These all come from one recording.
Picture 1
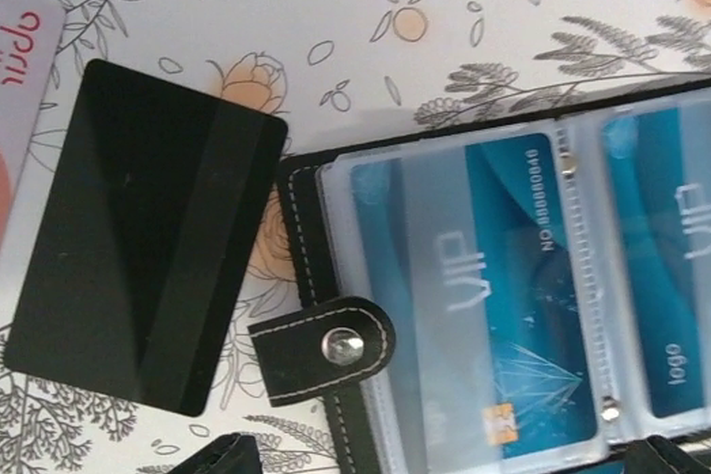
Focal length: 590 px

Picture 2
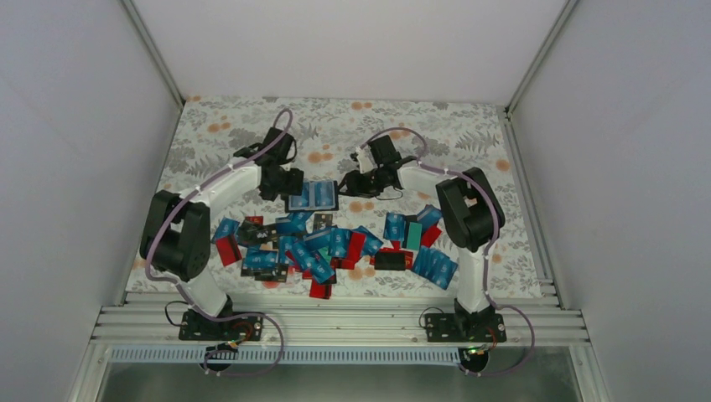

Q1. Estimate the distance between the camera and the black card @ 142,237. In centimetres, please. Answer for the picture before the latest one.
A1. 15.6

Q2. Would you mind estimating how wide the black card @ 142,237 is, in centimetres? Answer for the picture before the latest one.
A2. 5.4

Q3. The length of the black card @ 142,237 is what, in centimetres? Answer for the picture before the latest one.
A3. 8.5

